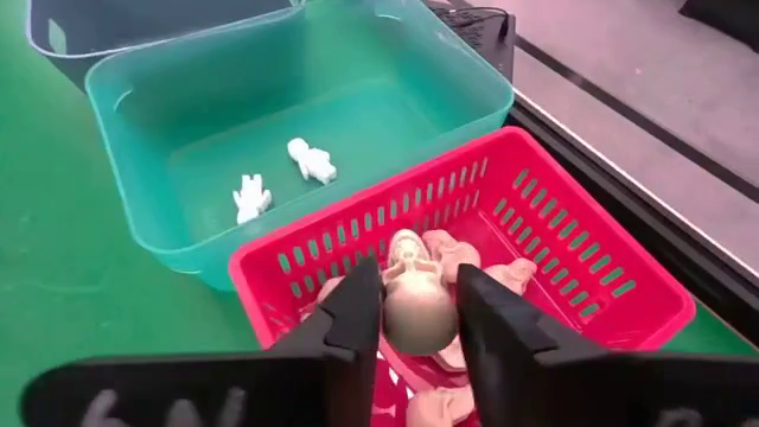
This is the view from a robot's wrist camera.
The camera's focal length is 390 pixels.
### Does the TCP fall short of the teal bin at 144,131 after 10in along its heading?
nope

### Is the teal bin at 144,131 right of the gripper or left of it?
left

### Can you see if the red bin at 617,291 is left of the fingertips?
nope

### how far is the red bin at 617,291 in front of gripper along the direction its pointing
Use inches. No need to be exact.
approx. 2in

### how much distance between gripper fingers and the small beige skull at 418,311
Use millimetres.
approx. 19mm

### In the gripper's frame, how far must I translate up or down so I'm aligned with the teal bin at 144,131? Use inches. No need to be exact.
up: 1in

